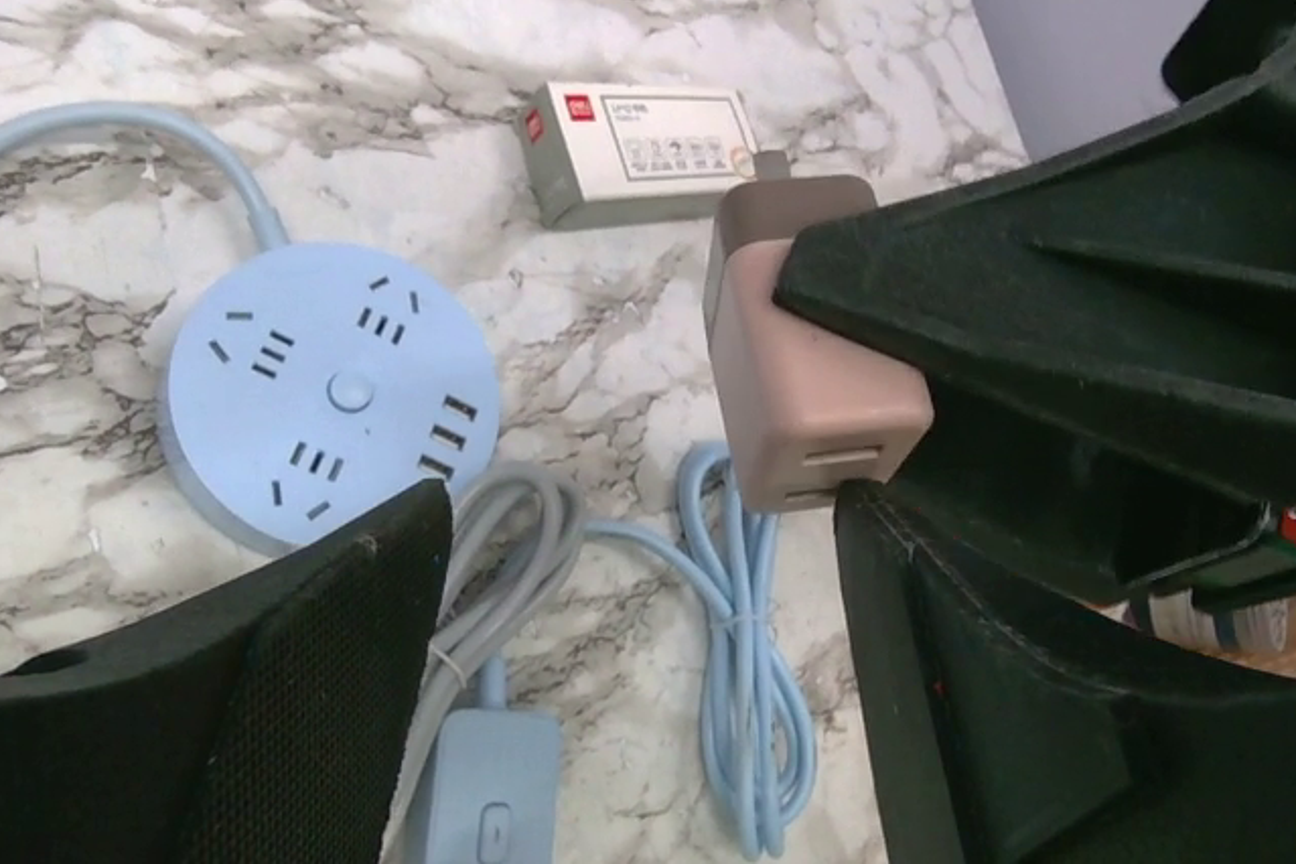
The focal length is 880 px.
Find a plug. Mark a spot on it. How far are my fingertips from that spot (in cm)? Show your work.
Where the fingertips would meet: at (642, 497), depth ~ 14.9 cm
Plug: at (483, 814), depth ~ 28.4 cm
Ahead = object depth - fingertip depth = 28.4 - 14.9 = 13.5 cm
Right of the fingertips ~ -5.8 cm
Down from the fingertips ~ 12.0 cm
Distance = sqrt(ahead**2 + right**2 + down**2) = sqrt(13.5**2 + (-5.8)**2 + 12.0**2) = 19.0 cm
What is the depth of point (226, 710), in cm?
7.3
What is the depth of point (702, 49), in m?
0.488
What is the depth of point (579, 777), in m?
0.335
